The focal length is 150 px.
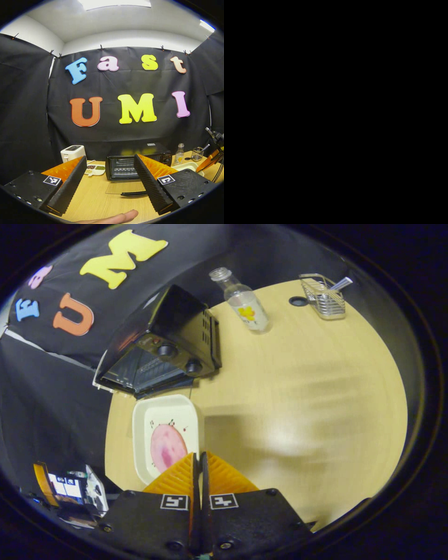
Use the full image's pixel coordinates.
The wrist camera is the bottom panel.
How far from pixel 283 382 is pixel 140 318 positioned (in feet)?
1.08

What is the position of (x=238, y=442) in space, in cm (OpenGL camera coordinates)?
(3.0, -10.7, -27.2)

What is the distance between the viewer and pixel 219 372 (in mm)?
358

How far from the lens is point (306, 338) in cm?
27.0

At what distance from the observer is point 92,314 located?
0.43 m

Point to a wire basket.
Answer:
[323,296]

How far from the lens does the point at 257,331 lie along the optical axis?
0.32 m

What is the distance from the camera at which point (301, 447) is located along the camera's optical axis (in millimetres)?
211

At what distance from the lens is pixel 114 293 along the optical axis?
1.245 ft

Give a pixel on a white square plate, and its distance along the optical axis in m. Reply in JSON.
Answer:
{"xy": [182, 410], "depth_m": 0.176}

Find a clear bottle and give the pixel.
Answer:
(246,308)

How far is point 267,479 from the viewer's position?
0.21 meters

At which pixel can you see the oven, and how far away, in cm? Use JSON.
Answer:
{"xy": [168, 345], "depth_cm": 23.4}

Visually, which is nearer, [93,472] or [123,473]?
[123,473]

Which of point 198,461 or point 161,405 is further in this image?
point 161,405

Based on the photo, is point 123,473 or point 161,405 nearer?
point 161,405

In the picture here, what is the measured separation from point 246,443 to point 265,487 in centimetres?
10.4

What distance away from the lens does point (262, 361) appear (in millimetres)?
310

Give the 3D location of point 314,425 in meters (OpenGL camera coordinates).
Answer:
(0.154, -0.060, -0.213)

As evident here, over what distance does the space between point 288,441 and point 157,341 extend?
29.1 cm

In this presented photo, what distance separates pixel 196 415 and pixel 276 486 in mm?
206
